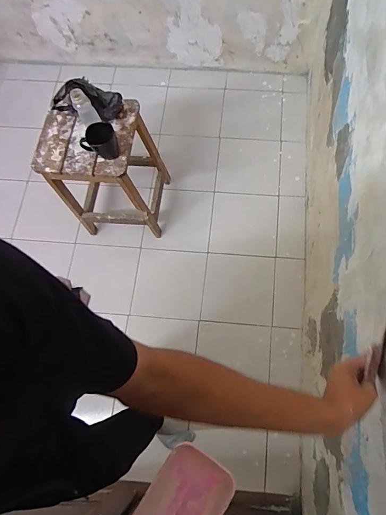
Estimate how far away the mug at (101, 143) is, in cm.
103.7
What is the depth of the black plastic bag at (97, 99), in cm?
107.0
